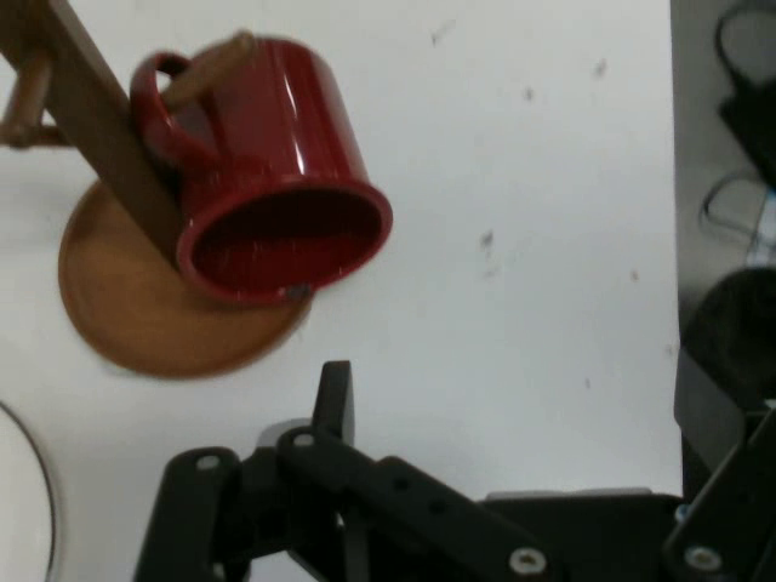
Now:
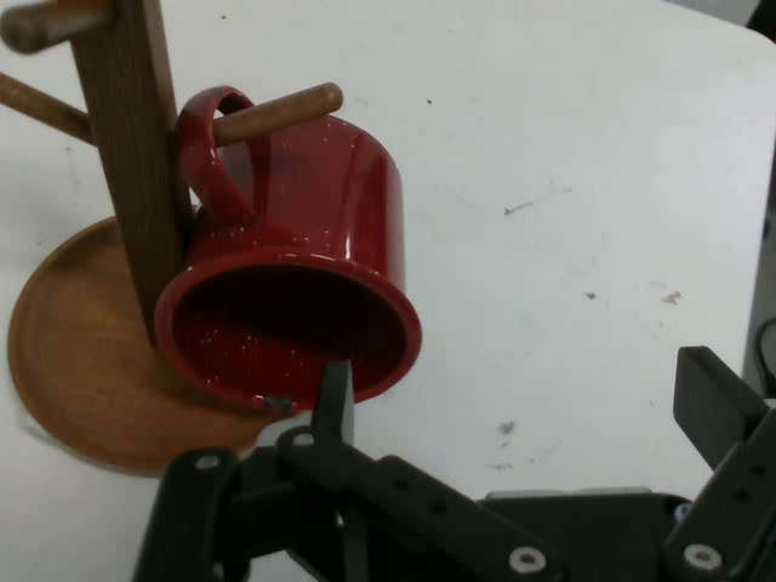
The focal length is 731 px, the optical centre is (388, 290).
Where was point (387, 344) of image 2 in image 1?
[367, 218]
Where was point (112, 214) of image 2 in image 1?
[97, 178]
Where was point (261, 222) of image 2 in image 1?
[230, 163]
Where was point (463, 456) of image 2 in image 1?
[460, 277]
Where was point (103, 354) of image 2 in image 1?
[145, 296]
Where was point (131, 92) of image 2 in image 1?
[87, 103]
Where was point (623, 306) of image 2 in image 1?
[562, 99]
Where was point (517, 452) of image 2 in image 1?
[503, 259]
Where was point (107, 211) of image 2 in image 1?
[92, 176]
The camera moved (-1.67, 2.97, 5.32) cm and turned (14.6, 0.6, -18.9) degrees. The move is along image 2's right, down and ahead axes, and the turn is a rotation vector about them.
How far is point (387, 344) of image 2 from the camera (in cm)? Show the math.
In image 1: (367, 218)
Lens distortion: small
With the camera's turn undone = (367, 218) rotated by (-14.6, -0.6, 18.9) degrees = (353, 398)
Shift in y = 398 - 344 = 54 px
Pixels from centre = 398 - 290 = 108 px
Depth = (focal length * move down - pixels from centre * move ahead) / shift = (731 * 2.97 - 108 * 5.32) / 54 = (2171.07 - 574.56) / 54 = 1596.51 / 54 = 29.6 cm
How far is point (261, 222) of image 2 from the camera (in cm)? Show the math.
In image 1: (230, 163)
Lens distortion: small
With the camera's turn undone = (230, 163) rotated by (-14.6, -0.6, 18.9) degrees = (244, 302)
Shift in y = 302 - 222 = 80 px
Pixels from centre = 302 - 290 = 12 px
Depth = (focal length * move down - pixels from centre * move ahead) / shift = (731 * 2.97 - 12 * 5.32) / 80 = (2171.07 - 63.84) / 80 = 2107.23 / 80 = 26.3 cm
